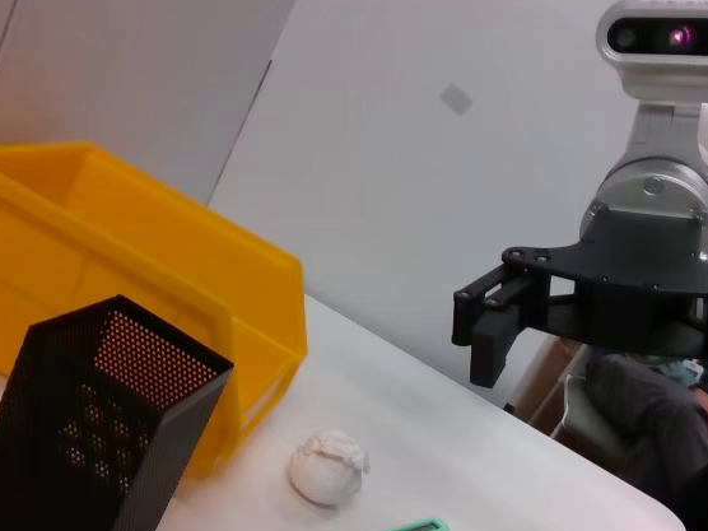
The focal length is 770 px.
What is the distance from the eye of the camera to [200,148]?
2.553ft

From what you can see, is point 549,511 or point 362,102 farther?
point 362,102

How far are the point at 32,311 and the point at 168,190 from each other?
140mm

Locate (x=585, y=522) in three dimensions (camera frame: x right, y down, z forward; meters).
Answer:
(0.195, 0.218, 0.671)

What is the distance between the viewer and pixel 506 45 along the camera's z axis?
78.8 centimetres

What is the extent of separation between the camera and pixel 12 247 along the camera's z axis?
0.44 meters

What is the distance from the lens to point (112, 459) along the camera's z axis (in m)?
0.33

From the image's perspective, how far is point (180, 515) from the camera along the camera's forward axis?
435 mm

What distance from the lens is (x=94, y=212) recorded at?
0.56 metres

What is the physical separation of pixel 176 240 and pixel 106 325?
0.17m

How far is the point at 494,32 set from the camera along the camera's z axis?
0.79 meters

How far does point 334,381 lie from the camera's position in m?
0.69

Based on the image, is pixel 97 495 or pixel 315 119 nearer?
pixel 97 495

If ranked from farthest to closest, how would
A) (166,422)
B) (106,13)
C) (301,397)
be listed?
(301,397), (106,13), (166,422)

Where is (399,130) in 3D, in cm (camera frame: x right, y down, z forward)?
(4.8, -14.4, 82.3)

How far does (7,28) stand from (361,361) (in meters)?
0.44

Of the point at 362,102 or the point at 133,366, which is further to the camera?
the point at 362,102

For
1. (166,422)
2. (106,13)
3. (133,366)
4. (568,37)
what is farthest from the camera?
(568,37)

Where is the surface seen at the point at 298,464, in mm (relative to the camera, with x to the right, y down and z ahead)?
(-36, 129, 505)

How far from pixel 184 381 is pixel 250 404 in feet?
0.26

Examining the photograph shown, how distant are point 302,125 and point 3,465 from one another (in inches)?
22.25

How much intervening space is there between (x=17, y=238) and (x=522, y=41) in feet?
1.77

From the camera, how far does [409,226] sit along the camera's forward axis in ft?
2.75
